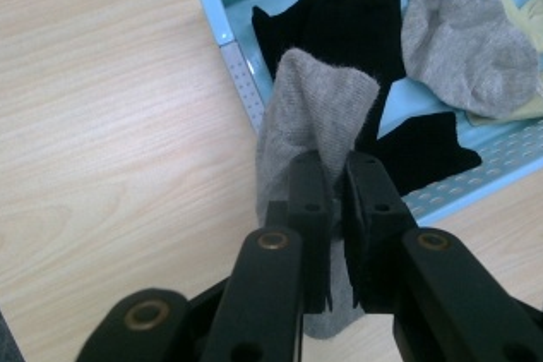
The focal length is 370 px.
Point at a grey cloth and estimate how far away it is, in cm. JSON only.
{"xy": [468, 54], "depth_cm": 29.1}
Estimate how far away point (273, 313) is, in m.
0.054
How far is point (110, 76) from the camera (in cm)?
27.3
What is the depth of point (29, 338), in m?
0.272
